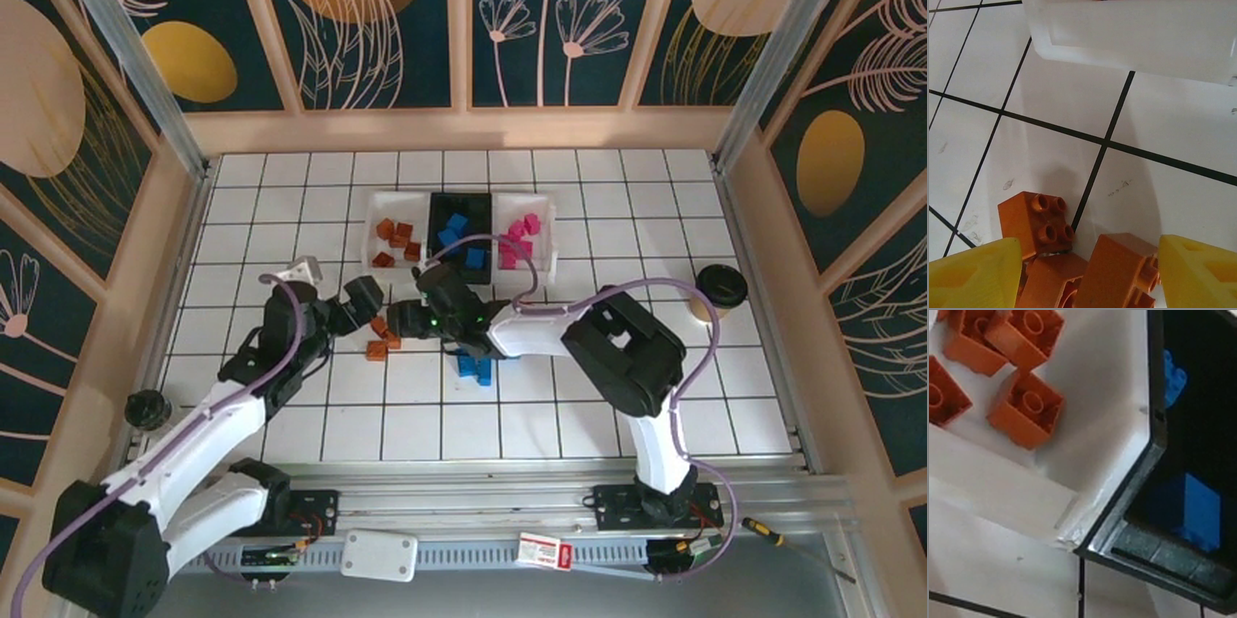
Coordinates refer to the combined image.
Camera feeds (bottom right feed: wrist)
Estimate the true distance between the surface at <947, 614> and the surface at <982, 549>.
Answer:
1.5 inches
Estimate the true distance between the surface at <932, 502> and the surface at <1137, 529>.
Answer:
4.0 inches
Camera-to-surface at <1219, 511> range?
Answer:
14.7 inches
